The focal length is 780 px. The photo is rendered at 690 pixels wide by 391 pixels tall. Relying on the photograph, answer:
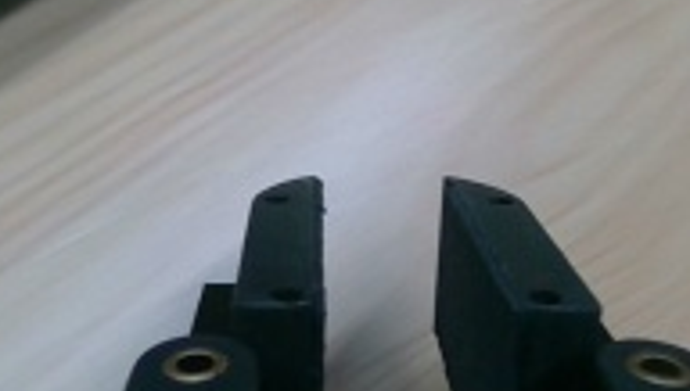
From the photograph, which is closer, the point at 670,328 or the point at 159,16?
the point at 670,328

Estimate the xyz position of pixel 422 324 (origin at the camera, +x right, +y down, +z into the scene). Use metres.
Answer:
(0.012, 0.020, 0.121)

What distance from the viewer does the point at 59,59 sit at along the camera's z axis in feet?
0.477

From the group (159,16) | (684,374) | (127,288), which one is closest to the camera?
(684,374)

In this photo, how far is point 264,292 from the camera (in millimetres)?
74

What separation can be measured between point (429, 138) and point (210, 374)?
0.081m

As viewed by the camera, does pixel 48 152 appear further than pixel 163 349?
Yes

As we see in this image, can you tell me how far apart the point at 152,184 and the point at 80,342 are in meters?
0.030

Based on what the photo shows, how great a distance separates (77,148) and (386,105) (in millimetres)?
56

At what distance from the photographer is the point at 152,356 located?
2.71 inches

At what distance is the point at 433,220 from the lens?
0.131 metres

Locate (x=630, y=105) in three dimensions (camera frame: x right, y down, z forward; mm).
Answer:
(52, -16, 145)

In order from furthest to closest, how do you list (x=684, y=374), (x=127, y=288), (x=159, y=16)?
(x=159, y=16)
(x=127, y=288)
(x=684, y=374)

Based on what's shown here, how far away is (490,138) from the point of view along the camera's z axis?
14.0 cm

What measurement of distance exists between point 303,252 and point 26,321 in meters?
0.060

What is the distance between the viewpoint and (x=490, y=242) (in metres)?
0.085

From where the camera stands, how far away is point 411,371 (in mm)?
117

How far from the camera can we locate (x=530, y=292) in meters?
0.075

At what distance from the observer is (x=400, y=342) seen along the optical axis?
0.120 m

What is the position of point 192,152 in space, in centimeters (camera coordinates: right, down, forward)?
(-2.7, -0.8, 13.6)

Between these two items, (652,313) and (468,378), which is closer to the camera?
(468,378)

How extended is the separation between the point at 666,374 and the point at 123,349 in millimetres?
78
